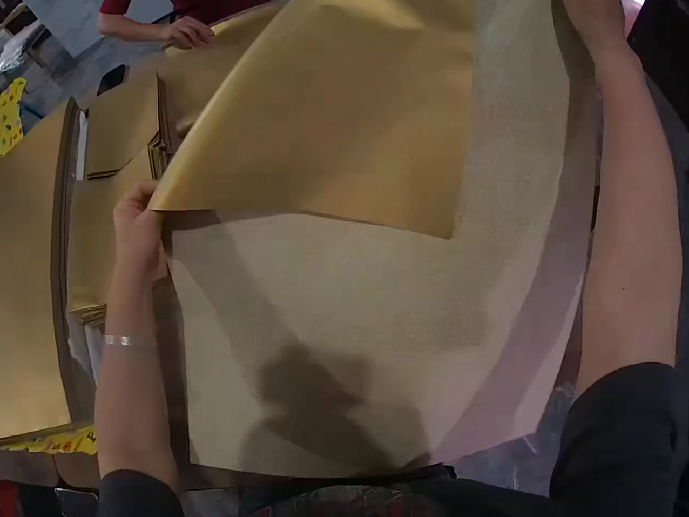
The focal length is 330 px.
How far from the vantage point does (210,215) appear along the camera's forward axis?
337 mm

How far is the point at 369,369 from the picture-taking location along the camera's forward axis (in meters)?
0.330

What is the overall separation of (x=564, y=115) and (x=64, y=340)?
656 mm

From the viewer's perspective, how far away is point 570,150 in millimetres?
258

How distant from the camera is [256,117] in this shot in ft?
0.870

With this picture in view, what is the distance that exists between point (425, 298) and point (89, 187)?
0.577 meters

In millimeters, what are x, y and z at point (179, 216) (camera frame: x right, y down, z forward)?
(-185, -49, 339)

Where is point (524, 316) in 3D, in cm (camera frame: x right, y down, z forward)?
(18.9, 5.7, 30.7)

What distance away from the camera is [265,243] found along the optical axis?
33.8cm

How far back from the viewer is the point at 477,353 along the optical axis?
1.033 feet

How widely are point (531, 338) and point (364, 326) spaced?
0.628 feet

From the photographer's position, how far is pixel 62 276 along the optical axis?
372 mm

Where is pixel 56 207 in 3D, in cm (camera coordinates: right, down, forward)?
(-47.6, -9.4, 39.4)

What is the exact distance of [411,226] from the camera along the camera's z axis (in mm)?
286

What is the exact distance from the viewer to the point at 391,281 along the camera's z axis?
30.7 centimetres
